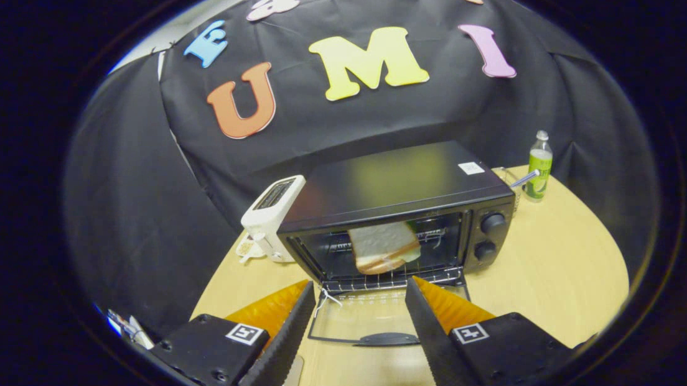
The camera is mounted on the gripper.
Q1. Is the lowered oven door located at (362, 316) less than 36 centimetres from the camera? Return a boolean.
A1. True

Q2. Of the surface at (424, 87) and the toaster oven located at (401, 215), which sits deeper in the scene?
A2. surface at (424, 87)

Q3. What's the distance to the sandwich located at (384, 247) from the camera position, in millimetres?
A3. 275

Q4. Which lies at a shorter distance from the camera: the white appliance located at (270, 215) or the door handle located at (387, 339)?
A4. door handle

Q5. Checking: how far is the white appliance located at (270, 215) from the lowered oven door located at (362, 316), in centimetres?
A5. 27.0

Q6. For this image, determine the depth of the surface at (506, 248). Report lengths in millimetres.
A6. 269

